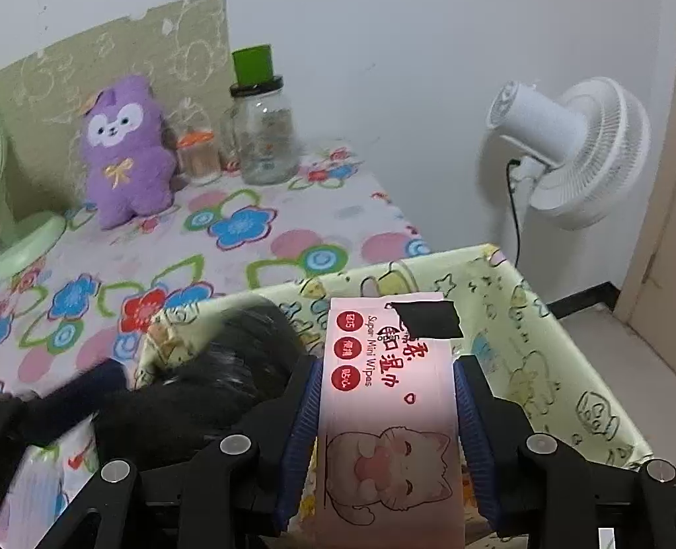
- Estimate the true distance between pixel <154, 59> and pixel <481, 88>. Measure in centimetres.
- 57.7 centimeters
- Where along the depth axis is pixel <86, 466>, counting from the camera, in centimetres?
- 23.3 centimeters
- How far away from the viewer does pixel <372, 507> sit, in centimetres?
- 9.7 centimeters
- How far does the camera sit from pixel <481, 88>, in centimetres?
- 67.2 centimeters
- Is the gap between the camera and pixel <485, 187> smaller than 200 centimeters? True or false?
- True
